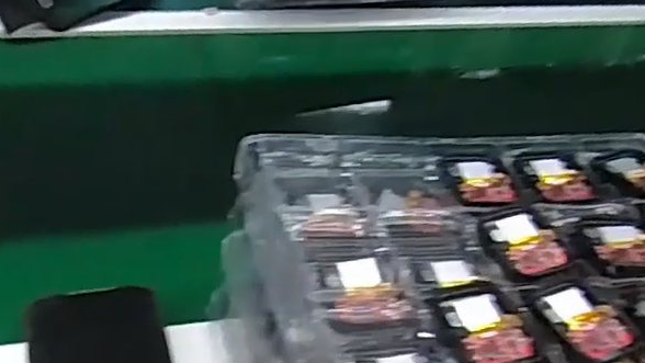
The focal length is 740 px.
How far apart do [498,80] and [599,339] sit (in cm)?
75.3

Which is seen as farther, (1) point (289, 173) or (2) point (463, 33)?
(2) point (463, 33)

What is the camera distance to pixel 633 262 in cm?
38.0

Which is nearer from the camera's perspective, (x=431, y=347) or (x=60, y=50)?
(x=431, y=347)

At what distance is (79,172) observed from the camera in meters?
0.880

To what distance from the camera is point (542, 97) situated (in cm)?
109.0

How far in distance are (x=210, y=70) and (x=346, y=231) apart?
57.5 cm

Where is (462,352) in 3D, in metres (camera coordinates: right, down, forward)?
(0.057, 0.071, 0.315)

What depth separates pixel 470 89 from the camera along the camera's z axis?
104.2cm

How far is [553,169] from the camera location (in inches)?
17.54

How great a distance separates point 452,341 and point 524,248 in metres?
0.086

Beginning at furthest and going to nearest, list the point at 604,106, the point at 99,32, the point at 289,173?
the point at 604,106
the point at 99,32
the point at 289,173

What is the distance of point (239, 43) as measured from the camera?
90.3 cm

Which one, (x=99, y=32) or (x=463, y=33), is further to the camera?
(x=463, y=33)

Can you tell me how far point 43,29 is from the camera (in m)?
0.717

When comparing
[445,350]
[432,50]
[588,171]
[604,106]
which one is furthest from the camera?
[604,106]

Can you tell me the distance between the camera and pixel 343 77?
96.4cm

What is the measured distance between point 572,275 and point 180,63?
62.4 cm

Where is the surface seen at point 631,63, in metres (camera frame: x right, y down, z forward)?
(0.438, -0.169, 1.120)

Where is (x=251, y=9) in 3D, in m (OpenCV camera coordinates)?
(-0.081, -0.194, 0.842)

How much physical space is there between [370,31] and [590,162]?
521 mm

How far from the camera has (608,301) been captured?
0.351m

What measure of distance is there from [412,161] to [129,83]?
541mm
